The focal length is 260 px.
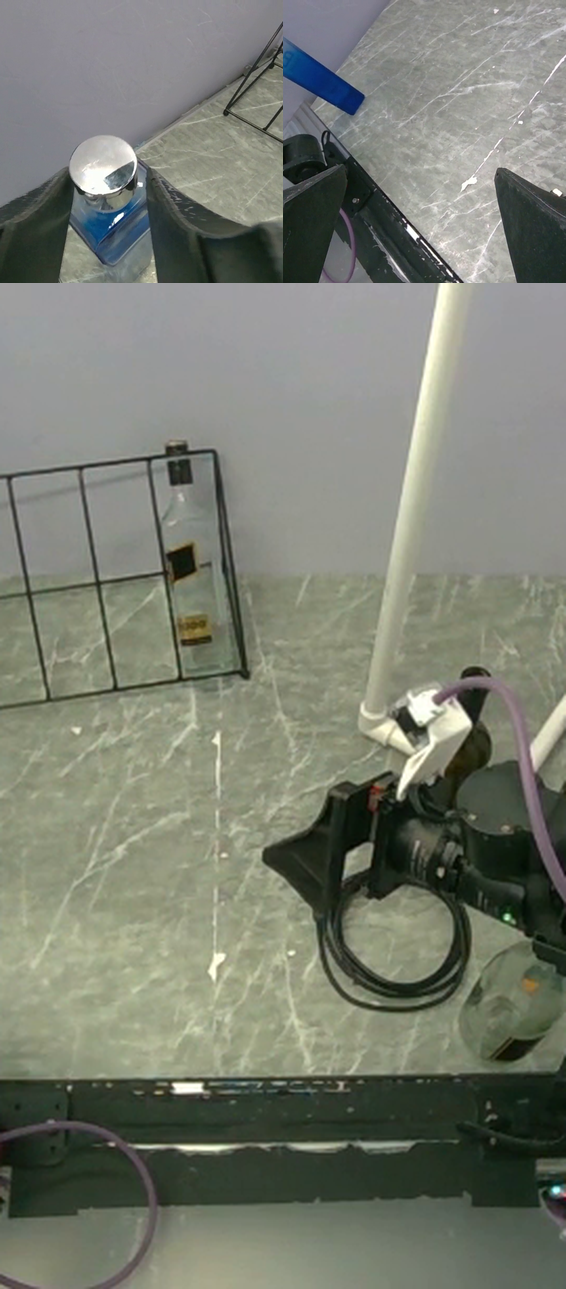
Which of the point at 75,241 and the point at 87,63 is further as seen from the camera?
the point at 75,241

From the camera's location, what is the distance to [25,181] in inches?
14.47

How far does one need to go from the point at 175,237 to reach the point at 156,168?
15.68 inches

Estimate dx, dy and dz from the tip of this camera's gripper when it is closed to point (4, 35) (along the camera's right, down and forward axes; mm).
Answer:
(-102, -113, 67)

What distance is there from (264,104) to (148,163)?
0.286 metres

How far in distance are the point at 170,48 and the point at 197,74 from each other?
123mm

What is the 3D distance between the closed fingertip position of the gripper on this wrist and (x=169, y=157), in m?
0.343

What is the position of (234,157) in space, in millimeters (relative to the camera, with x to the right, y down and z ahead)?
(172, 29, 486)

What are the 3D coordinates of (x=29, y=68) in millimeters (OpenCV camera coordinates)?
(-116, -75, 253)

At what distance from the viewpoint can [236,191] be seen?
448mm

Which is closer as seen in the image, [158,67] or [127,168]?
[127,168]

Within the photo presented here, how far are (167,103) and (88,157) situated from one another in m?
0.373

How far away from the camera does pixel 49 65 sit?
0.873ft

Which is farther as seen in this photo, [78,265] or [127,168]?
[78,265]

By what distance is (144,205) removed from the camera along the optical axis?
0.497 feet

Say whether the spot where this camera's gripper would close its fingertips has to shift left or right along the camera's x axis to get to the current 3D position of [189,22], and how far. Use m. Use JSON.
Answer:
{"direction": "right", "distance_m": 0.086}

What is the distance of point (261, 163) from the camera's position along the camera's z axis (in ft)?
1.573

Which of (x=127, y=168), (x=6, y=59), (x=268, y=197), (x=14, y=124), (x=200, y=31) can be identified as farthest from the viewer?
(x=268, y=197)

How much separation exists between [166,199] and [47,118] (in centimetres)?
25.7

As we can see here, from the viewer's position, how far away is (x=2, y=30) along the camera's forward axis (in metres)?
0.211

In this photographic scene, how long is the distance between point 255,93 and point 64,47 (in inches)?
17.85

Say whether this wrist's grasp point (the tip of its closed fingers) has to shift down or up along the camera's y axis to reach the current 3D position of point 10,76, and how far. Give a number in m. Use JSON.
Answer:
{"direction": "up", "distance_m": 0.084}

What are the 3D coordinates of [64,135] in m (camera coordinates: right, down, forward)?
(-0.110, -0.009, 0.356)

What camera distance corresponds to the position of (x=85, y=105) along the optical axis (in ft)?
1.132

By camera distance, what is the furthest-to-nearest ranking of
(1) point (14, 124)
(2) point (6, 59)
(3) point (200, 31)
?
1. (3) point (200, 31)
2. (1) point (14, 124)
3. (2) point (6, 59)

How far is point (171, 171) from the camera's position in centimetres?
46.7

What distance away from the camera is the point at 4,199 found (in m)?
0.365
